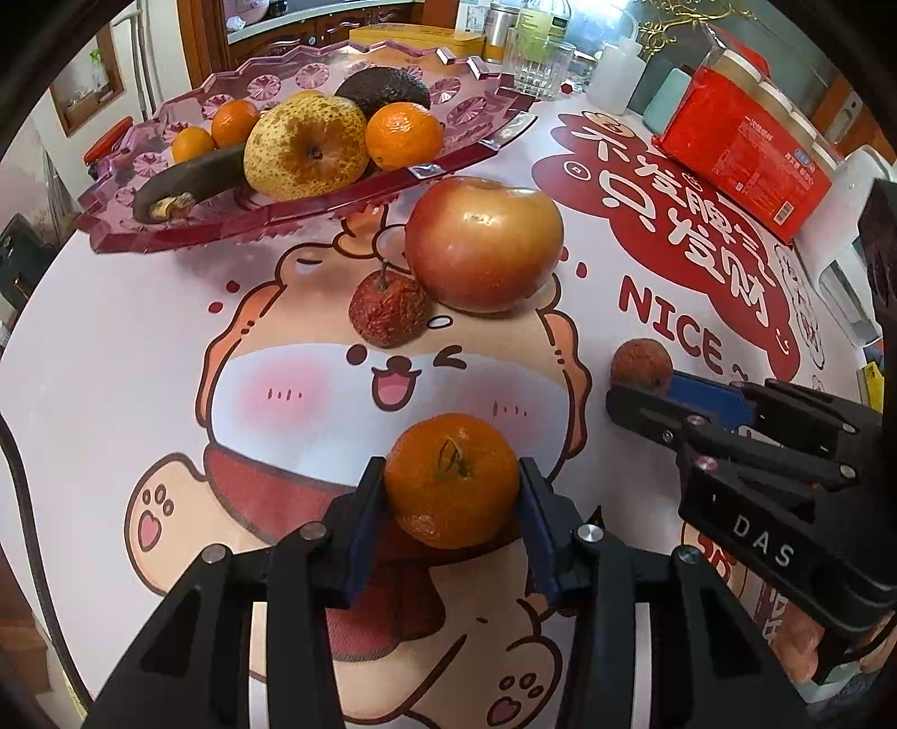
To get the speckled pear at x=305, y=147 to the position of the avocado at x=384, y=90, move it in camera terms 3.3 cm to the right, 5.3 cm up and 1.3 cm forward.
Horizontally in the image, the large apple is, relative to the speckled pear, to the right.
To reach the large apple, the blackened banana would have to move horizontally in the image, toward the right.
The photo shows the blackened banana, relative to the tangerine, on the left.
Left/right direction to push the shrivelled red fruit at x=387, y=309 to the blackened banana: left.
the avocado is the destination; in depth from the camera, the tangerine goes farther
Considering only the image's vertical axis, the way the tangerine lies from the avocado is down.
